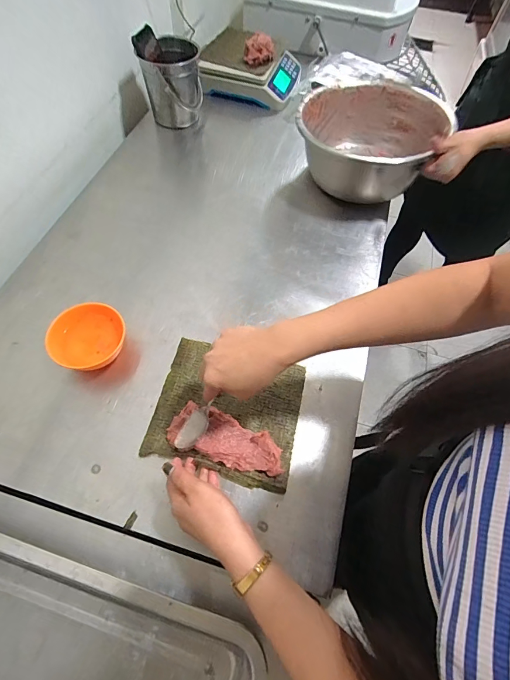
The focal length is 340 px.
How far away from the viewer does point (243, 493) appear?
17.07 inches

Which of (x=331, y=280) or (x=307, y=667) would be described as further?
(x=331, y=280)

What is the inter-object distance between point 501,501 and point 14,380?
0.564 meters

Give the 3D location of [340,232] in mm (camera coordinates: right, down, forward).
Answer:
(167, -210, 668)

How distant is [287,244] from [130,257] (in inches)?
11.32

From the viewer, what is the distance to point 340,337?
34.0 centimetres

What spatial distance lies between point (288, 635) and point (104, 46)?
3.450 feet

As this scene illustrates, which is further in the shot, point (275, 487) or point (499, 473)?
point (275, 487)

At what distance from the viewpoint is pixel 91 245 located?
2.045 feet

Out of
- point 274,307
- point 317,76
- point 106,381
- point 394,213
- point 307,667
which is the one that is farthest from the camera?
point 394,213

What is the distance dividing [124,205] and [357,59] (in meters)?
0.739

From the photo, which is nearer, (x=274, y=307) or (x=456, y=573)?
(x=456, y=573)

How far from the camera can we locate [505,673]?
0.445 ft

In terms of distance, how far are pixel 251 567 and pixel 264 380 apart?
0.169 metres

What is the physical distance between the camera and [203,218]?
67.1 cm

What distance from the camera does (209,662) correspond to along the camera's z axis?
35.5 centimetres

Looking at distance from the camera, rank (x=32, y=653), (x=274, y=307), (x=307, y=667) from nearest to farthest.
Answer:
(x=307, y=667)
(x=32, y=653)
(x=274, y=307)

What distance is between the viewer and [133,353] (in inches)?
20.64

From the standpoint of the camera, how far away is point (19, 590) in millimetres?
376

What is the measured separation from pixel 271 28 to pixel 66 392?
4.331 ft

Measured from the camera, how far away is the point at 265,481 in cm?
43.6

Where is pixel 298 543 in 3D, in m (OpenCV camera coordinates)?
(0.052, 0.242, 0.409)

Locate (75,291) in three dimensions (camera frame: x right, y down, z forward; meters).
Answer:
(-0.295, -0.080, 0.564)
